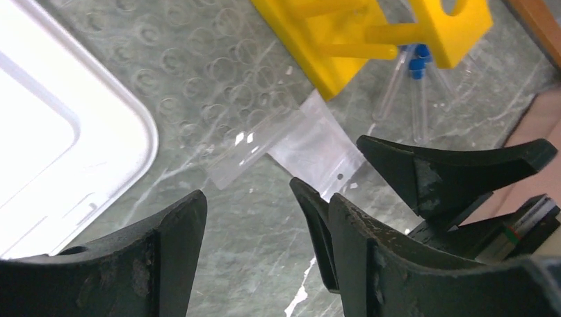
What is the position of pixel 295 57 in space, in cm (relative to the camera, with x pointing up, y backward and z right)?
(7.5, -22.3, 1.1)

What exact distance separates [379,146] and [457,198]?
6.1 cm

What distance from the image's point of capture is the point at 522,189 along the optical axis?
333mm

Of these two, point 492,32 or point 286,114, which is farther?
point 492,32

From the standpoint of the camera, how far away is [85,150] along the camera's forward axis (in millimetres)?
171

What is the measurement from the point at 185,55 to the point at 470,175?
18.7 cm

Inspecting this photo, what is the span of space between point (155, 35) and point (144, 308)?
157mm

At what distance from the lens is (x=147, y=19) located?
177 mm

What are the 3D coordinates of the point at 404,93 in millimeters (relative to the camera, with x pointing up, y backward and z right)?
(62, -285, 118)

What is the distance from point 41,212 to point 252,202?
0.138 meters

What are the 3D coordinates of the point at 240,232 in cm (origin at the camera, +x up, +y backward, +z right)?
(-6.2, -24.9, -3.3)

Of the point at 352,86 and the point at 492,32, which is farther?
the point at 492,32

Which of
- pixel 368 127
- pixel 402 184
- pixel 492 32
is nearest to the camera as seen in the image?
pixel 402 184

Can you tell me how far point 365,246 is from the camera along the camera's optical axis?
0.086 meters

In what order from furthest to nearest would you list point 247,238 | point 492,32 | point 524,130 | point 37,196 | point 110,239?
point 524,130, point 492,32, point 247,238, point 37,196, point 110,239

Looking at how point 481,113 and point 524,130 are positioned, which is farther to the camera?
point 524,130

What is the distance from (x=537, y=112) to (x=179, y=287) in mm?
452

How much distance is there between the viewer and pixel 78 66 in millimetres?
159

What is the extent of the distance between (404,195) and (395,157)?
0.112ft

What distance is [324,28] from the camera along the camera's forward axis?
214 millimetres

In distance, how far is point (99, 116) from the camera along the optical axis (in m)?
0.170

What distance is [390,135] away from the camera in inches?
11.50

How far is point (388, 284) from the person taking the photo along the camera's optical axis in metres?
0.068
